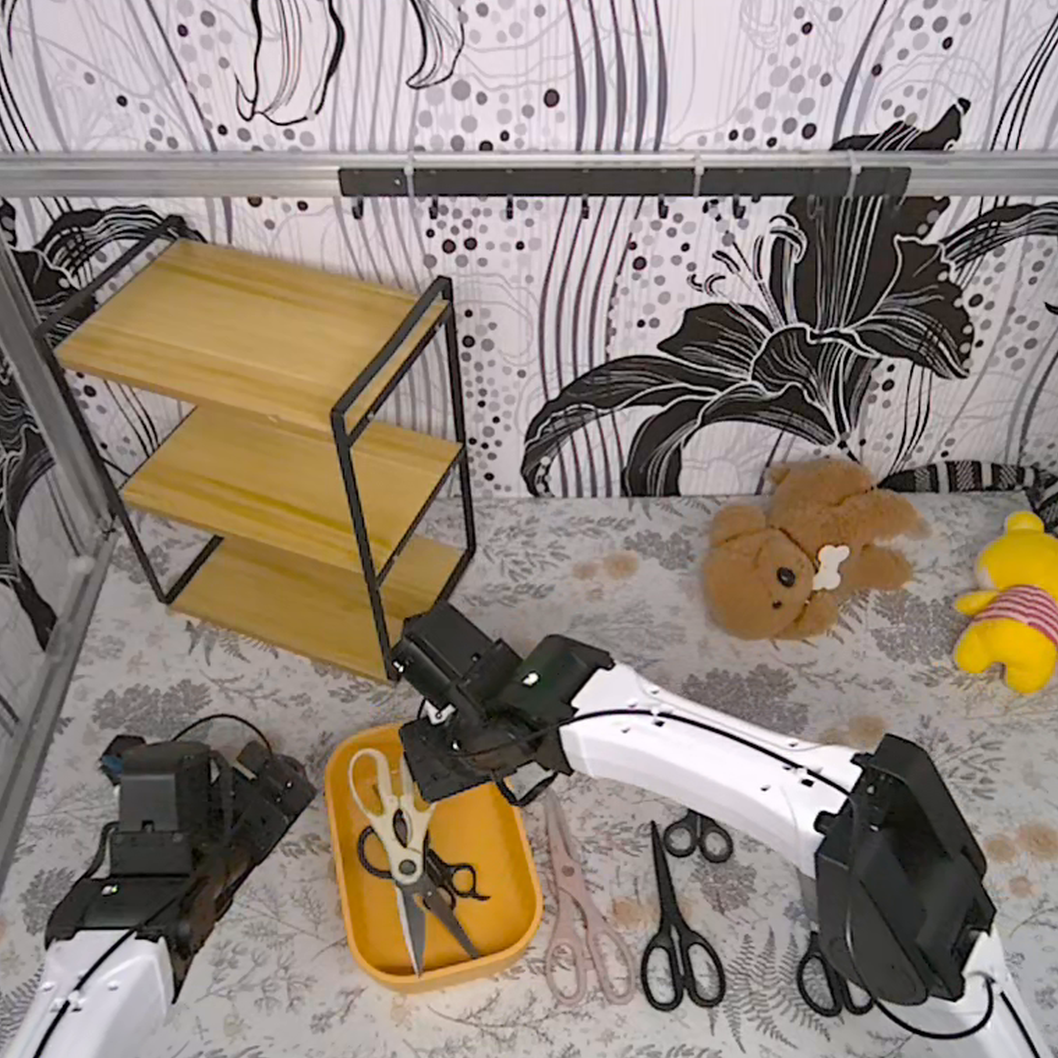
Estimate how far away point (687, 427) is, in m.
1.206
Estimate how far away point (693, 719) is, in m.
0.606
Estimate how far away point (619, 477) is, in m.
1.253
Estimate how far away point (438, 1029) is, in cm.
85.0
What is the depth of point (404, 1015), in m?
0.858
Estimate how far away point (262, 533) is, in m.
0.964
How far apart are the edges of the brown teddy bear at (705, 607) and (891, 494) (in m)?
0.227
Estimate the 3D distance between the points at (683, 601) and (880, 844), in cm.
62.9
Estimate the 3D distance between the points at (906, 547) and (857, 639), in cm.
15.6
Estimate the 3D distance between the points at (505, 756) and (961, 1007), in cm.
30.2
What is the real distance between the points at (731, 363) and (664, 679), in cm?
35.8
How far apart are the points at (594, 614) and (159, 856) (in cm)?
58.8
